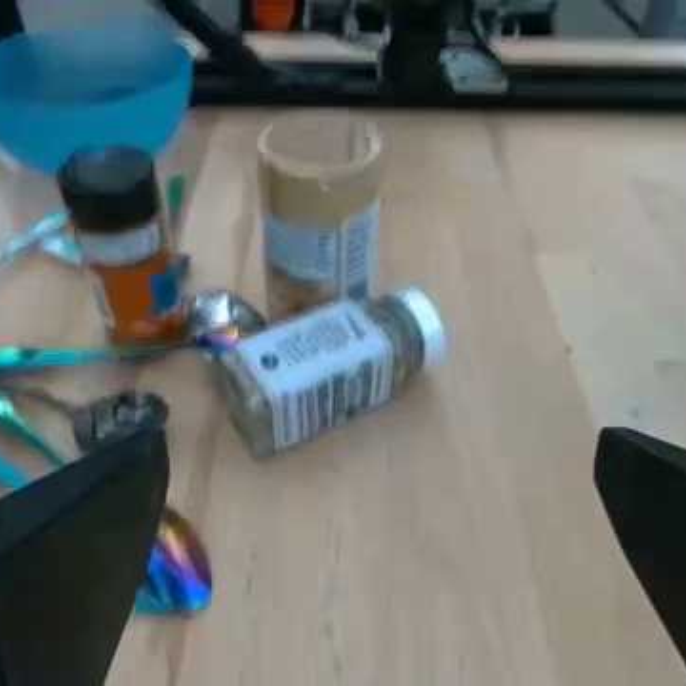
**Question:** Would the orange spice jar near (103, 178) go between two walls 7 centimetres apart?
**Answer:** yes

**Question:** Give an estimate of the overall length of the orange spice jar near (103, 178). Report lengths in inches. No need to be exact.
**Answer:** Somewhere around 4 inches.

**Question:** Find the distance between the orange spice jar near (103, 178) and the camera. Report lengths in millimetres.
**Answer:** It's roughly 270 millimetres from the lens.

